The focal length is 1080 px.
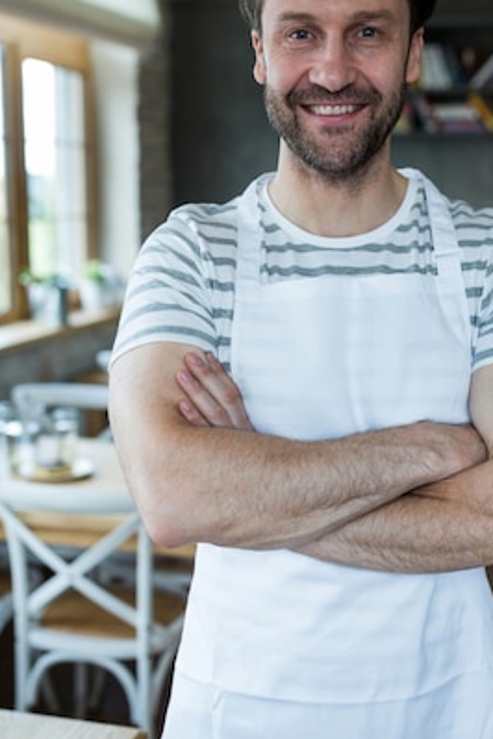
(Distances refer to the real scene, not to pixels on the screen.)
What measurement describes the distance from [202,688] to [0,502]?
1.43 metres

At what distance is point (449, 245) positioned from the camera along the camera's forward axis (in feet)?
4.67

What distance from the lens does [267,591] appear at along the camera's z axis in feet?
4.46

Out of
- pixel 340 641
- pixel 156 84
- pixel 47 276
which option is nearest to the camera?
pixel 340 641

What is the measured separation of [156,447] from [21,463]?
6.29 feet

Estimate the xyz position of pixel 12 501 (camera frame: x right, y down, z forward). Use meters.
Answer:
(-0.58, 0.33, 2.66)

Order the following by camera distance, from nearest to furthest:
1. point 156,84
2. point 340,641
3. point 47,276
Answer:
point 340,641
point 47,276
point 156,84

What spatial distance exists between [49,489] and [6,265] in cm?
234

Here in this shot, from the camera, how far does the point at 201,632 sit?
1.40 metres

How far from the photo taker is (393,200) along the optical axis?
1448mm

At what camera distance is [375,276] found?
55.0 inches

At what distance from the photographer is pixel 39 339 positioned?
14.8 ft

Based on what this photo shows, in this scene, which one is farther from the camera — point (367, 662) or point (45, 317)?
point (45, 317)

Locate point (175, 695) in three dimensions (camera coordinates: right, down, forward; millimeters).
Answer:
(-95, 433, 1419)

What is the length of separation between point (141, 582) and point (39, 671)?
397mm

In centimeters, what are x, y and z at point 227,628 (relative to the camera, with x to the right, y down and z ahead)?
(-2, 33, 137)

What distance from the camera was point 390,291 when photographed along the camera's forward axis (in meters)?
1.39

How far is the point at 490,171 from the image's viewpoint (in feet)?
18.5

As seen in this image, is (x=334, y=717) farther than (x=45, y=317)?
No

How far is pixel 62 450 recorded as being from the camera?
3.11m

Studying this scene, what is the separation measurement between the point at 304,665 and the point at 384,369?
1.27ft

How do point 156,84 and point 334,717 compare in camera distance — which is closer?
point 334,717

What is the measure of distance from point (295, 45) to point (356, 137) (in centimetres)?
14
